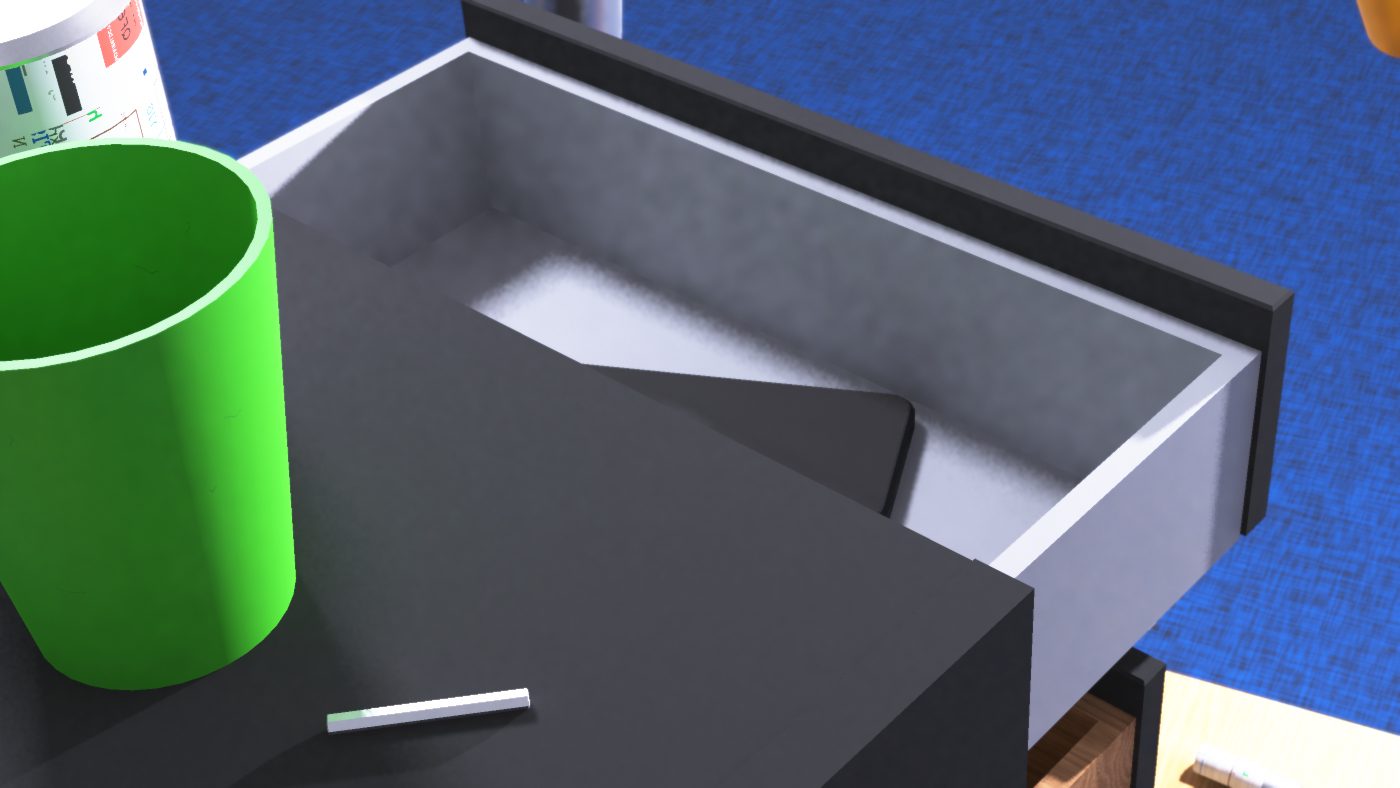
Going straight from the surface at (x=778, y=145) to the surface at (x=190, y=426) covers 31.4 cm.
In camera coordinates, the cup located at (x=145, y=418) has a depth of 41.7 cm.
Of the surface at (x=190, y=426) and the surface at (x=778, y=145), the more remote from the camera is the surface at (x=778, y=145).
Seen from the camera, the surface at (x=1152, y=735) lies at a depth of 64.3 cm.
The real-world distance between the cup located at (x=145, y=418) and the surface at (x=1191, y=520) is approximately 31.8 cm.
